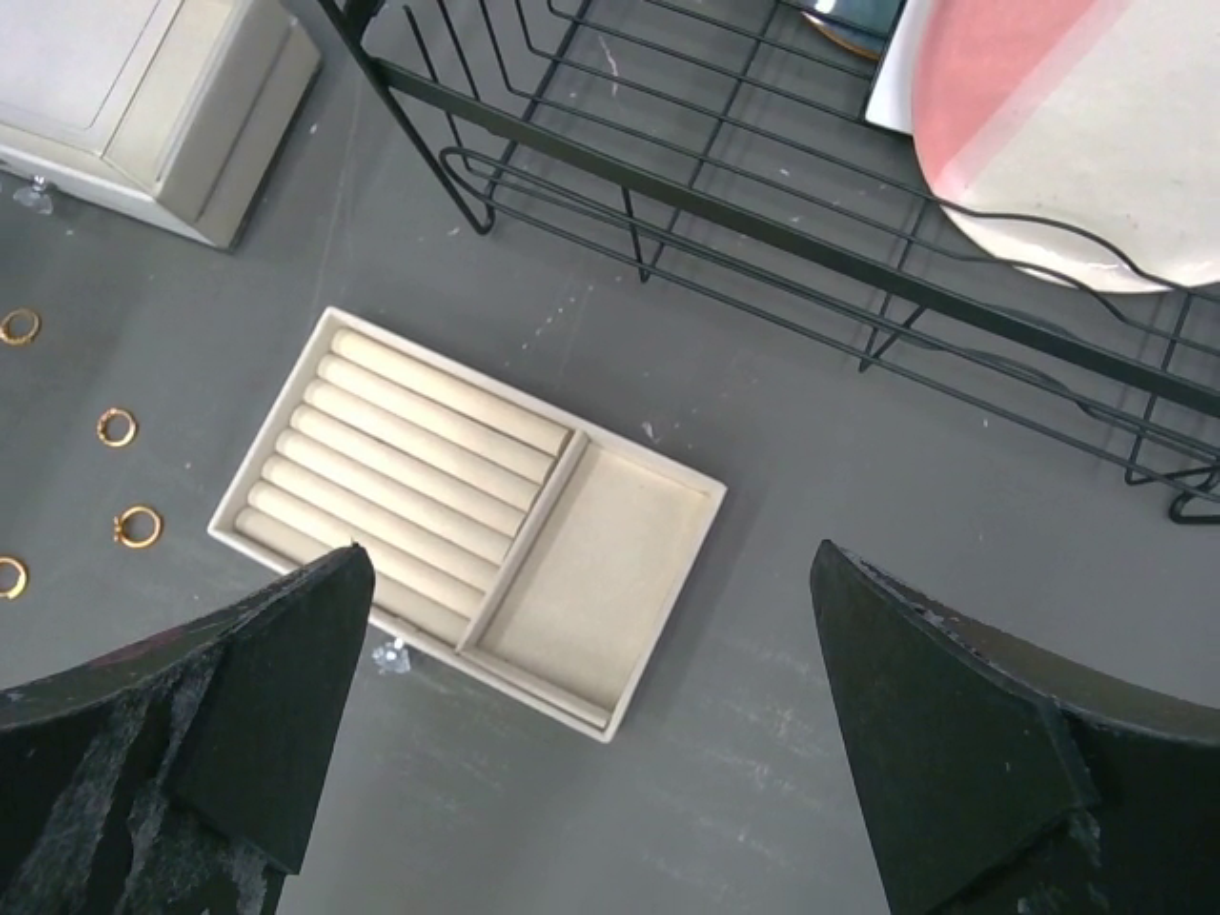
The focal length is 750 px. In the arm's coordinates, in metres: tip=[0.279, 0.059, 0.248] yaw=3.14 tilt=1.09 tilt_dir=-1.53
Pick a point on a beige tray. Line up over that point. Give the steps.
Beige tray: at (530, 542)
Where the gripper would land: (632, 603)
Gap right in the image ≈ -0.051 m
Gap up in the image ≈ 0.030 m
Image right, in the arm's axes = (cos(yaw), sin(yaw)) = (cos(3.14), sin(3.14)) = (-1.000, 0.002)
Image up, in the arm's axes = (-sin(yaw), cos(yaw)) = (-0.002, -1.000)
Move = gap right × image right + gap up × image up = -0.051 × (-1.000, 0.002) + 0.030 × (-0.002, -1.000) = (0.051, -0.030) m
New position = tip + move = (0.279, 0.059) + (0.051, -0.030) = (0.330, 0.029) m
Distance to move = √(0.051² + (-0.030)²) = 0.059 m
Lined up to begin with (within 0.02 m)? 0.059 ≥ 0.02, so no
